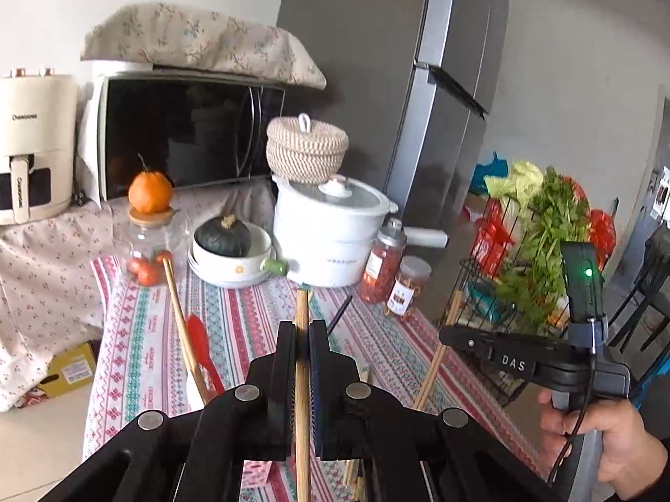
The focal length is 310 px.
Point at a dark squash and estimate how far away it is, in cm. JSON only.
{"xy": [225, 236], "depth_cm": 55.5}
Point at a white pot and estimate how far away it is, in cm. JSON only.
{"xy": [325, 227], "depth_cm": 56.5}
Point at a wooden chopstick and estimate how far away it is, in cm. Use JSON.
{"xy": [189, 358], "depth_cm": 25.2}
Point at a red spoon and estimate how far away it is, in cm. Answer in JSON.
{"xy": [197, 333], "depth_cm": 26.6}
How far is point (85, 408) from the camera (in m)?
0.546
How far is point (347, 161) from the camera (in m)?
0.898
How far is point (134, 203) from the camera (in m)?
0.485
